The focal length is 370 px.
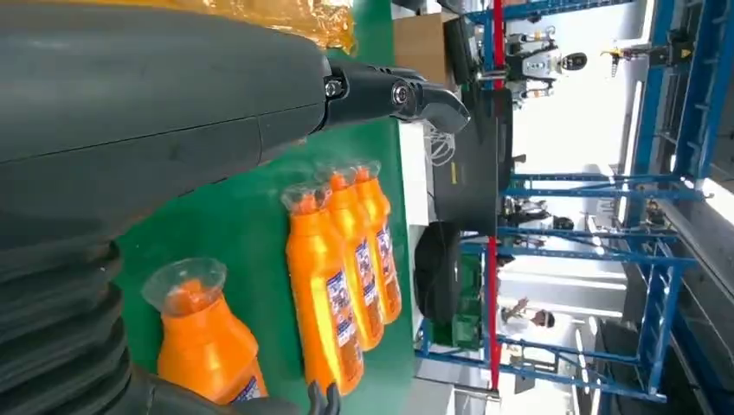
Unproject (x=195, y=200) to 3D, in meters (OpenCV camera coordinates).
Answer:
(-0.163, -0.009, 0.339)

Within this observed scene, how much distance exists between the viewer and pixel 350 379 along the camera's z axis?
19.01 inches

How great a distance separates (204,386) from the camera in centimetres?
28.0

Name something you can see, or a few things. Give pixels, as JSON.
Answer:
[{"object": "yellow sheet", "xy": [286, 14]}]

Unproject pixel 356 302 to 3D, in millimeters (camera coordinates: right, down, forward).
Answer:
(-23, 129, 519)

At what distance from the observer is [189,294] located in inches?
11.10

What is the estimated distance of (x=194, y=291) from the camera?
11.19 inches

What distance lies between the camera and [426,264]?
980 millimetres

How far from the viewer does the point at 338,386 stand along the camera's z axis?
18.28 inches

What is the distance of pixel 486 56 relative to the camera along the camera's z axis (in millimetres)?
2090

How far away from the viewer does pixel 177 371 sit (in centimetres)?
28.1
